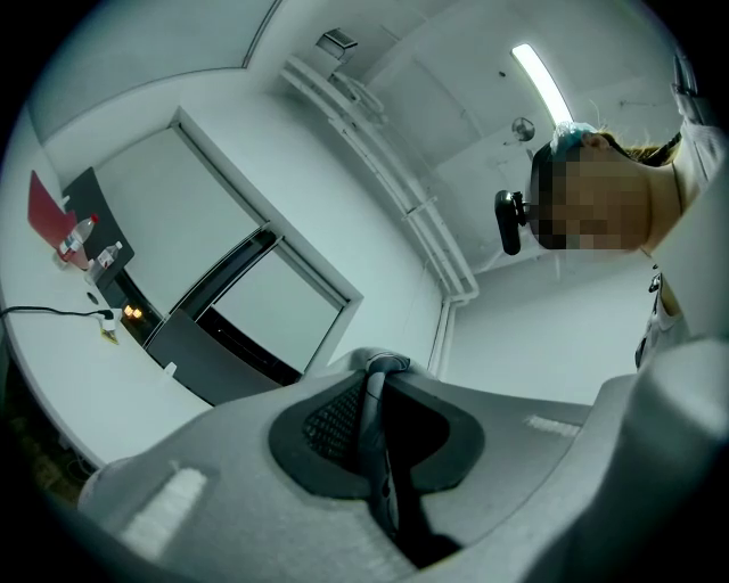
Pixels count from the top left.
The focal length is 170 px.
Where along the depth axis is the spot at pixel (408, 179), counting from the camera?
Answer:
About 139.0 cm from the camera.
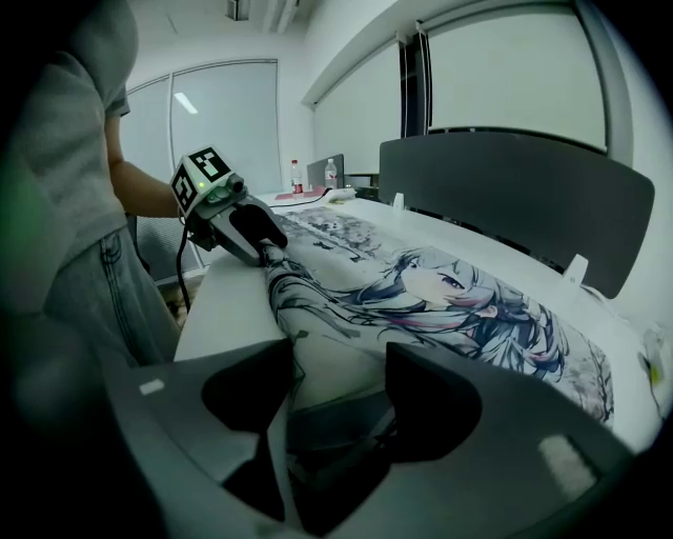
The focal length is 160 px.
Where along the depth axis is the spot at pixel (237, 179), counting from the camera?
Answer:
About 20.1 cm from the camera.
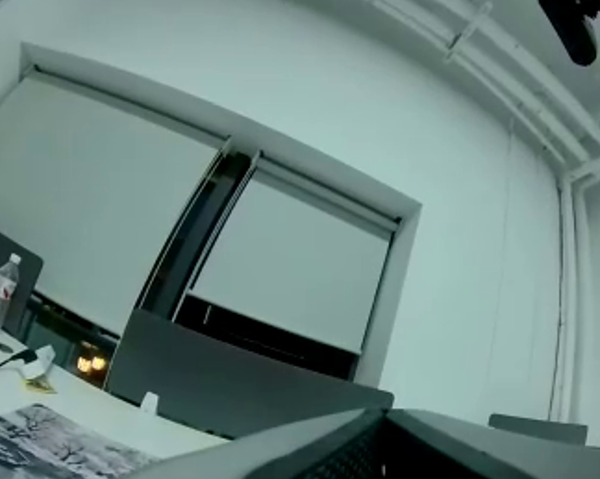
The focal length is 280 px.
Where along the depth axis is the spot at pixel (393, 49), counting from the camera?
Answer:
About 146.4 cm from the camera.
